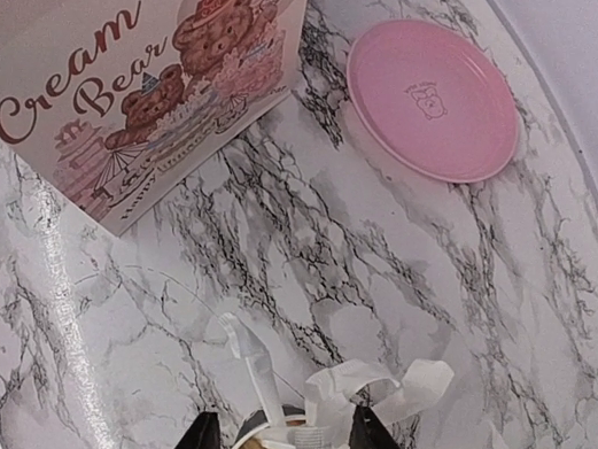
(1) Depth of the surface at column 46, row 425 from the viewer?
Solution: 10.1 inches
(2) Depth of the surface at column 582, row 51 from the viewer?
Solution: 15.2 inches
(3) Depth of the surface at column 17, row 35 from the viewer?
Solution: 4.2 inches
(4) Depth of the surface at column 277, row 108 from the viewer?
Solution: 14.4 inches
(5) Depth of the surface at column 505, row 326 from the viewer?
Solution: 13.7 inches
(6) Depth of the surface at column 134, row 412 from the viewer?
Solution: 10.9 inches
